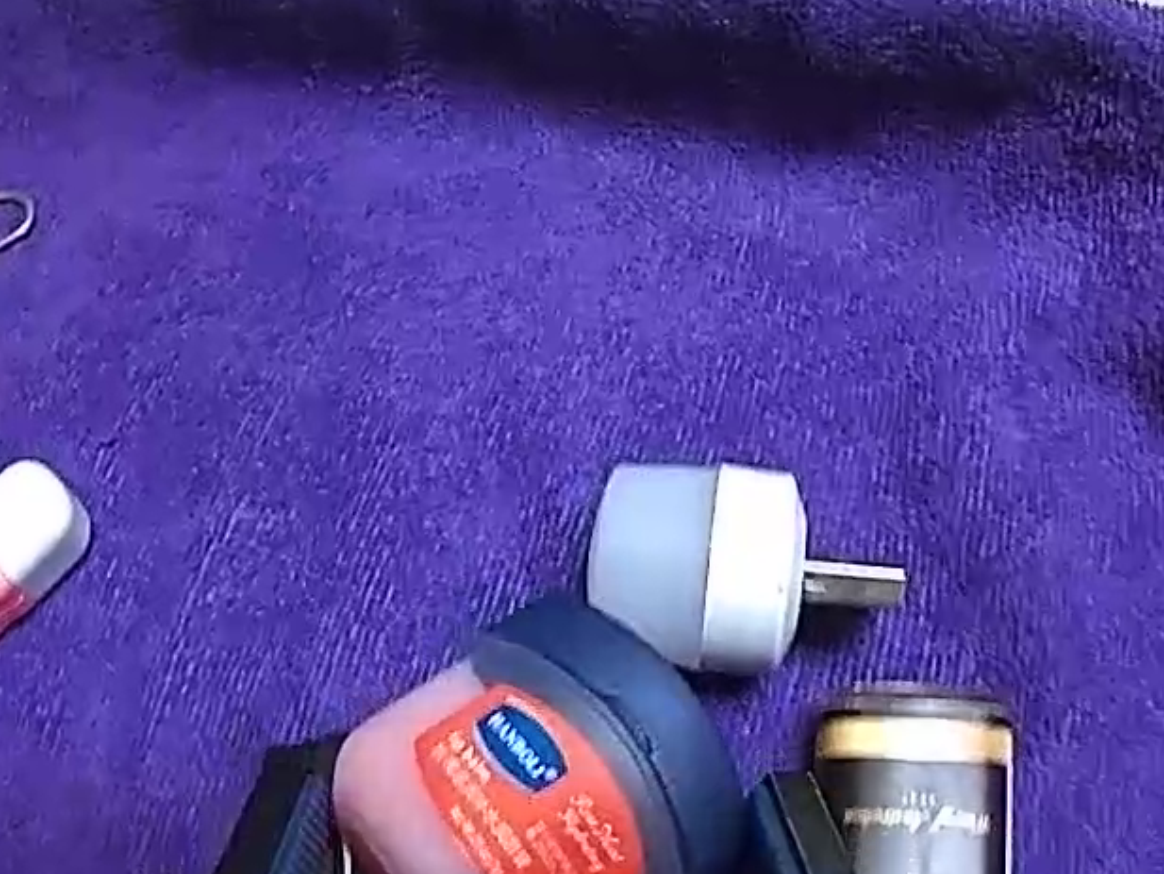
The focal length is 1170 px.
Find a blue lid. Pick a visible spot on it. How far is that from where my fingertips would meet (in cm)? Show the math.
Where the fingertips would meet: pixel (545, 828), depth ≈ 12.9 cm
Blue lid: pixel (561, 629), depth ≈ 12.1 cm
Ahead = object depth - fingertip depth = 12.1 - 12.9 = -0.8 cm
Right of the fingertips ≈ 0.2 cm
Down from the fingertips ≈ -2.4 cm
Straight-line distance = √(ahead² + right² + down²) = √((-0.8)² + 0.2² + (-2.4)²) = 2.5 cm
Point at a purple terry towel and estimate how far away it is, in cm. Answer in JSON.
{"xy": [1095, 304], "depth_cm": 15.0}
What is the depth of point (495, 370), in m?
0.164
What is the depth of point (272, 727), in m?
0.145
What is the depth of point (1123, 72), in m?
0.138
